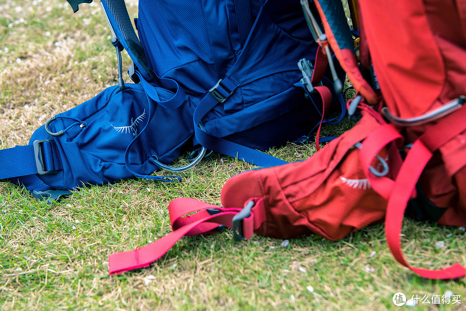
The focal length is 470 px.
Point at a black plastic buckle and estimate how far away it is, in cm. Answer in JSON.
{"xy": [240, 220], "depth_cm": 56.7}
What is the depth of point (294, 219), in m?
0.59
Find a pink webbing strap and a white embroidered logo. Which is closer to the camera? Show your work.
Pink webbing strap: at (185, 230), depth ≈ 59.4 cm
White embroidered logo: at (131, 127), depth ≈ 72.2 cm
Comparison: 59.4 < 72.2
Closer to the camera: pink webbing strap
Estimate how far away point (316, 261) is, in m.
0.58
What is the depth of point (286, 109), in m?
0.70
